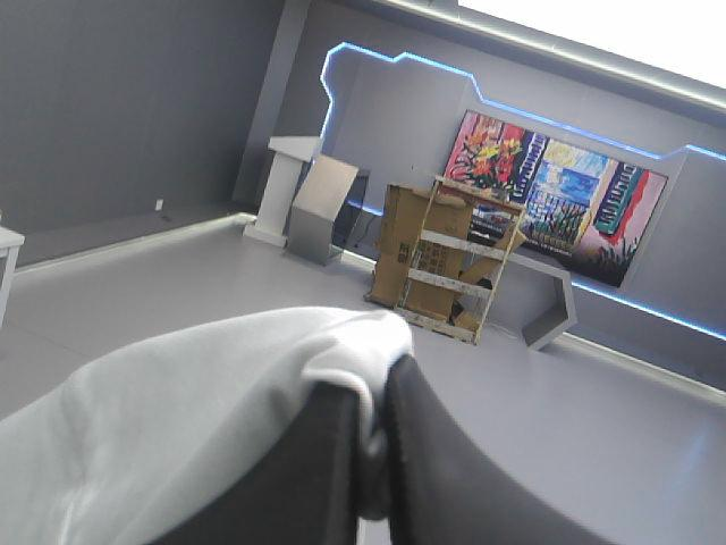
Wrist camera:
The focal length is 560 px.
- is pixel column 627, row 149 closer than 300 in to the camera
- Yes.
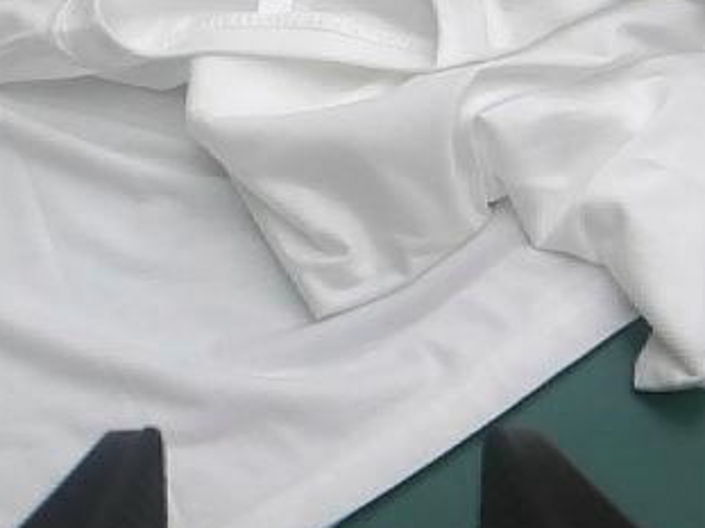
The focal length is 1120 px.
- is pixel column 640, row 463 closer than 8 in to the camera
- No.
